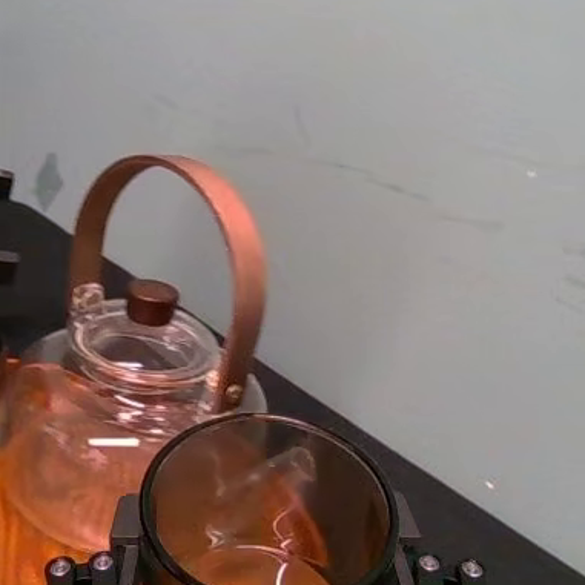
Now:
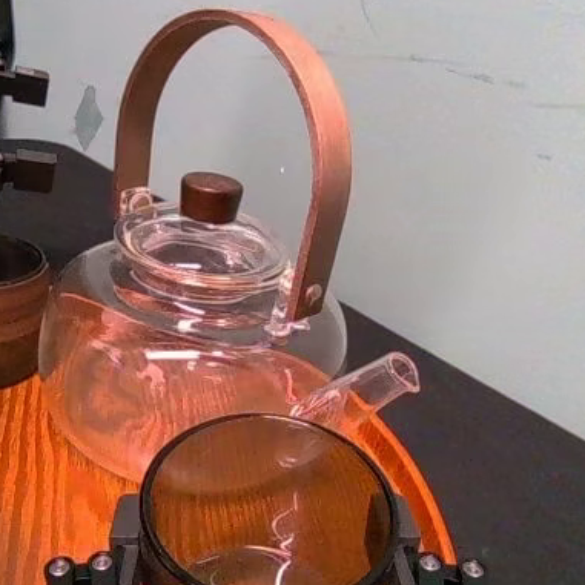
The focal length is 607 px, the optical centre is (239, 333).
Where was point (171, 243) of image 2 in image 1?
[117, 338]
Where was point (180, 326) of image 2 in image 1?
[121, 416]
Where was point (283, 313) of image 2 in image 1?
[209, 407]
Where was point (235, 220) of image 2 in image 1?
[171, 322]
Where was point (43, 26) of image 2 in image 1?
[9, 94]
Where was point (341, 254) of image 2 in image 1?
[277, 328]
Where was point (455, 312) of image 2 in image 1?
[374, 387]
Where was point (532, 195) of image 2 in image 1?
[435, 291]
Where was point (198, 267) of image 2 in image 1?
[139, 366]
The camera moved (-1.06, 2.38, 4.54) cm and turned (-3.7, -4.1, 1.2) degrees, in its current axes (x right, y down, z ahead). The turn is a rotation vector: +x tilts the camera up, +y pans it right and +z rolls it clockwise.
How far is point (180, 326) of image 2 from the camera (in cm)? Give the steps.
Match in image 1: (121, 416)
Lens distortion: small
Without the rotation = (121, 416) rotated by (3.7, 4.1, -1.2) degrees = (168, 378)
Disparity in y = 378 - 326 = 52 px
Pixels from centre = 378 - 333 = 45 px
Depth = (focal length * move down - pixels from centre * move ahead) / disparity = (607 * 2.38 - 45 * 4.54) / 52 = (1444.66 - 204.3) / 52 = 1240.36 / 52 = 23.9 cm
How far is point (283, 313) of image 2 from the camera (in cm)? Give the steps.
Match in image 1: (209, 407)
Lens distortion: small
Without the rotation = (209, 407) rotated by (3.7, 4.1, -1.2) degrees = (254, 368)
Disparity in y = 368 - 313 = 55 px
Pixels from centre = 368 - 333 = 35 px
Depth = (focal length * move down - pixels from centre * move ahead) / disparity = (607 * 2.38 - 35 * 4.54) / 55 = (1444.66 - 158.9) / 55 = 1285.76 / 55 = 23.4 cm
